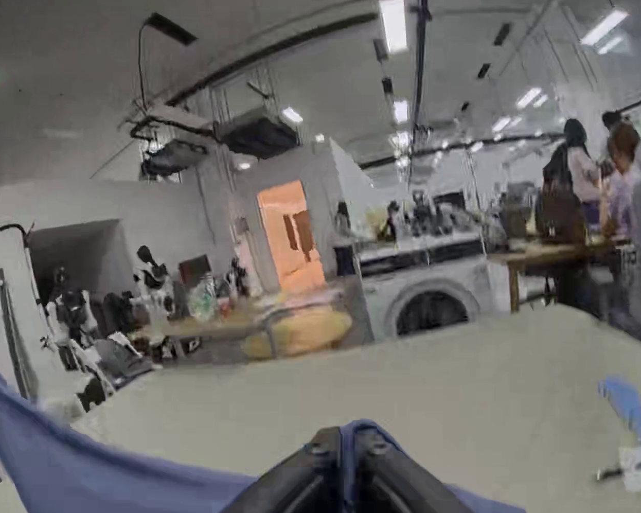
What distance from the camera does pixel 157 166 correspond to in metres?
5.31

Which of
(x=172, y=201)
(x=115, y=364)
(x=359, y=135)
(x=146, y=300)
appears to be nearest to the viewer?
(x=115, y=364)

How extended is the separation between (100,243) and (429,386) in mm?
5970

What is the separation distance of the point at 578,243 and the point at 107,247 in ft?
20.38

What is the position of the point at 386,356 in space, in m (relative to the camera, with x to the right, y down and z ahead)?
(0.213, 0.325, 0.897)

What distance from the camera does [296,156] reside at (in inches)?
245.58

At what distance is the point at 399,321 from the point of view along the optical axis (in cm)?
130.7

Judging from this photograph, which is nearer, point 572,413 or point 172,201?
point 572,413

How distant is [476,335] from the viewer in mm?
843

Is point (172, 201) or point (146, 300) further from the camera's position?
point (172, 201)

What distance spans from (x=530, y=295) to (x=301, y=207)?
4.99 metres

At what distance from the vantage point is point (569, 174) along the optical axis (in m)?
1.42

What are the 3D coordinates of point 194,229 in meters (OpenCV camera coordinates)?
(-2.673, -0.627, 5.894)

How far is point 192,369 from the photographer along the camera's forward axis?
4.018ft

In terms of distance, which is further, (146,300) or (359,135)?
(359,135)

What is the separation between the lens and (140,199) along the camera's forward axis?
485.2cm

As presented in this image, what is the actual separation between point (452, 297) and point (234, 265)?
3.25 meters

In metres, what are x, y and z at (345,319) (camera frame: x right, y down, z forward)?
(0.170, 0.424, 1.929)

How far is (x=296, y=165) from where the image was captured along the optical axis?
626.5cm

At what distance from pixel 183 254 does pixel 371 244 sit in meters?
3.87

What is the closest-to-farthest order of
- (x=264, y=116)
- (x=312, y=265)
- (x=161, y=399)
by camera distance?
1. (x=161, y=399)
2. (x=264, y=116)
3. (x=312, y=265)

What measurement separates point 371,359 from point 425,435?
1.424 feet

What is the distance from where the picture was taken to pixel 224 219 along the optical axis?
19.958 feet
